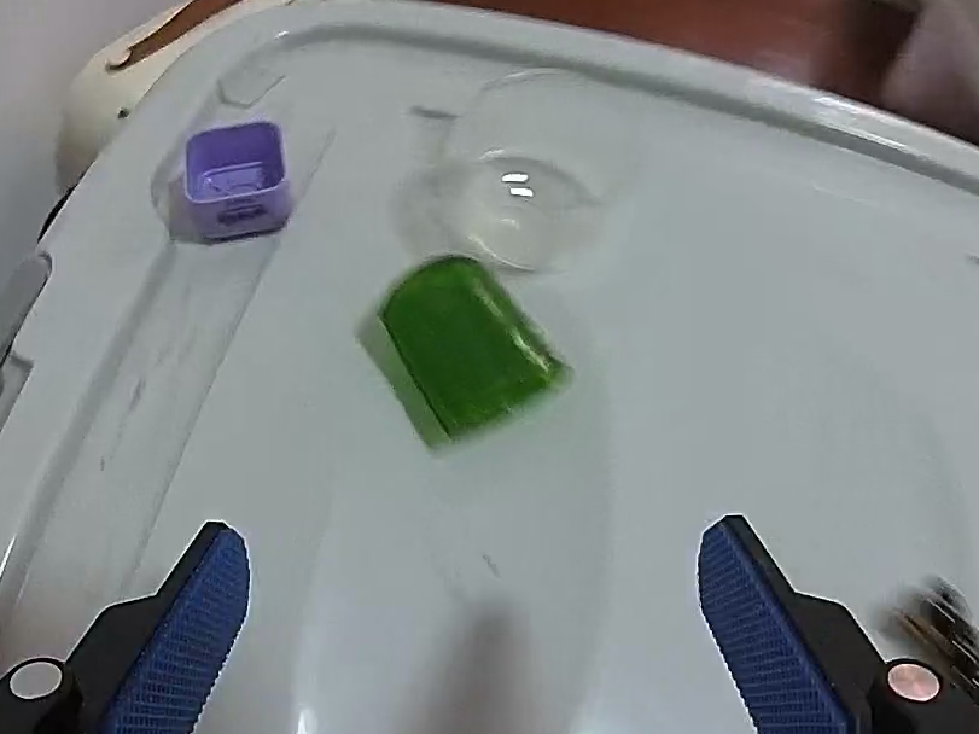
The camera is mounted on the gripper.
Tell me the coordinates of the green translucent cup in the camera's frame of reference, where the axes are x right, y down, z forward, in centimetres. (-0.2, 0.1, 18.8)
